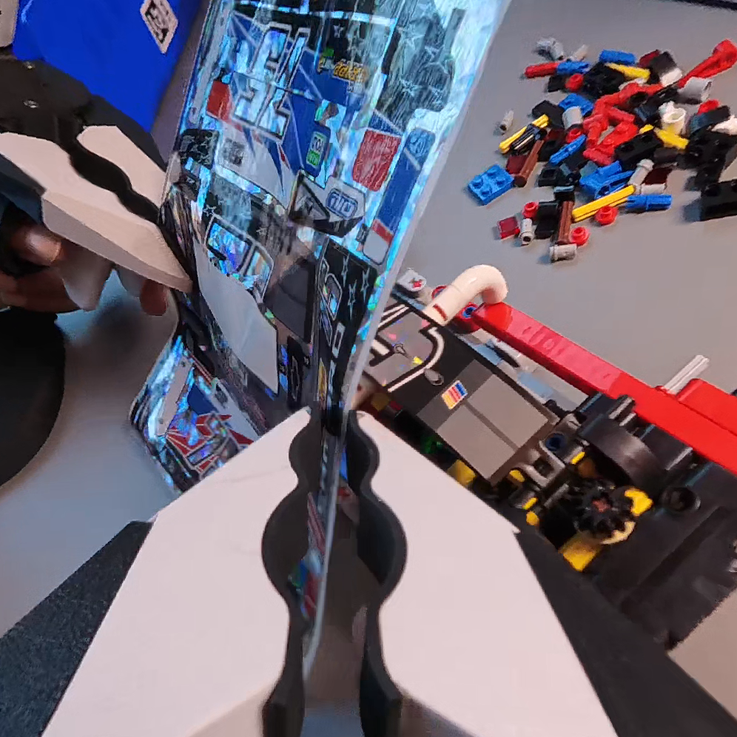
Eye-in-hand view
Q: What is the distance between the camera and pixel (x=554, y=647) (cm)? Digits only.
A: 7.1
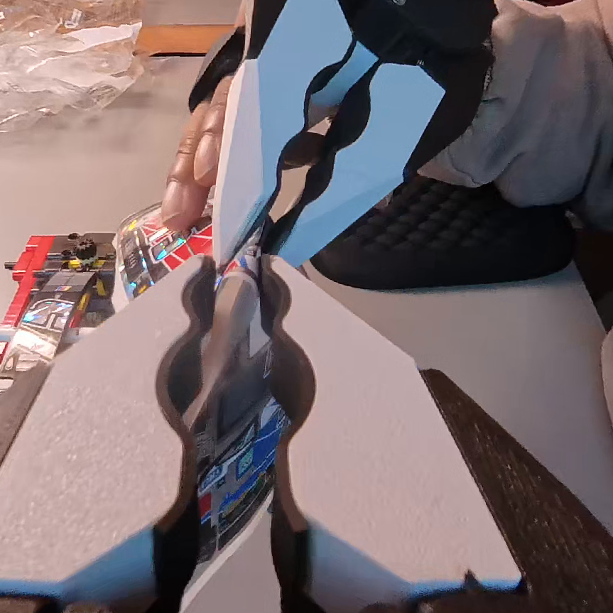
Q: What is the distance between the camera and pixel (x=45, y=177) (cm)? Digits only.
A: 48.1
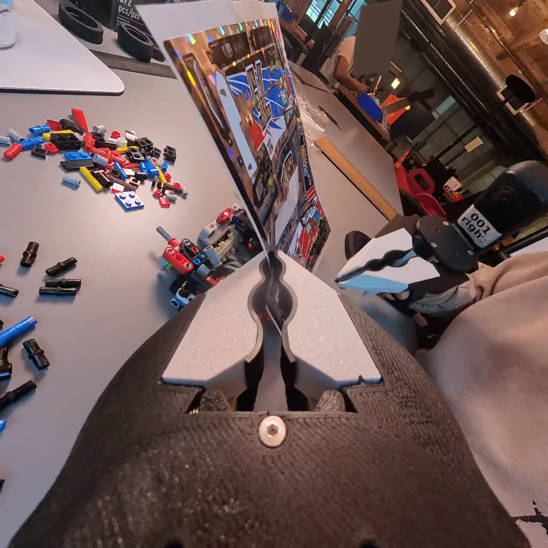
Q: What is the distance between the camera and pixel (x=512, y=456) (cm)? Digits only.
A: 20.9
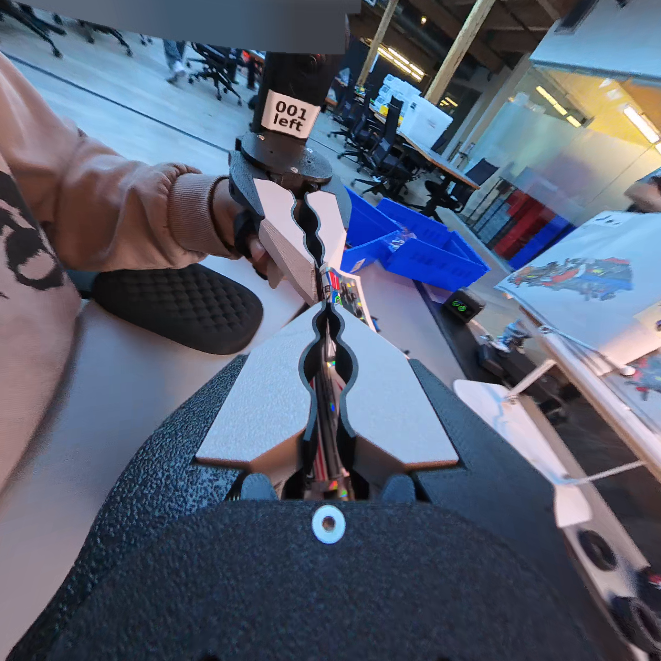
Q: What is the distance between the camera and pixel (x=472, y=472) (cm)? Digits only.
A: 6.2
